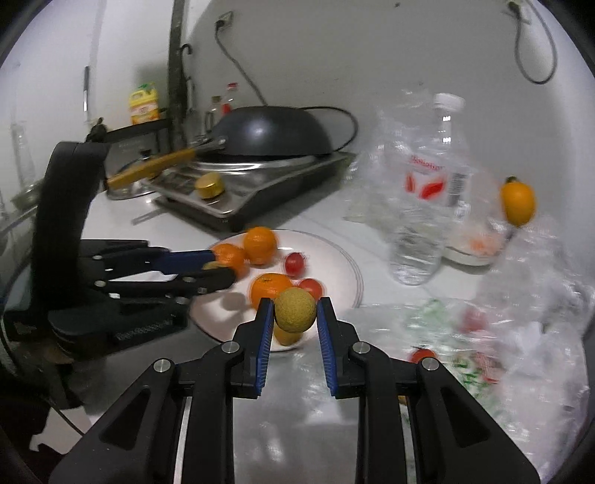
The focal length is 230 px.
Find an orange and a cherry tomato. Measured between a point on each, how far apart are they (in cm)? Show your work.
Orange: at (261, 242), depth ≈ 24.9 cm
Cherry tomato: at (294, 261), depth ≈ 24.4 cm
Difference across the image ≈ 4.1 cm
Depth difference = 24.9 - 24.4 = 0.5 cm
Total distance = √(difference across the image² + depth difference²) = √(4.1² + 0.5²) = 4.1 cm
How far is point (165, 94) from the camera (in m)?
0.802
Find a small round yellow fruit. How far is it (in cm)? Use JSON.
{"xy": [294, 305], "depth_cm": 11.3}
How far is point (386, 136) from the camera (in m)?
0.272
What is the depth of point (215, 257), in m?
0.199
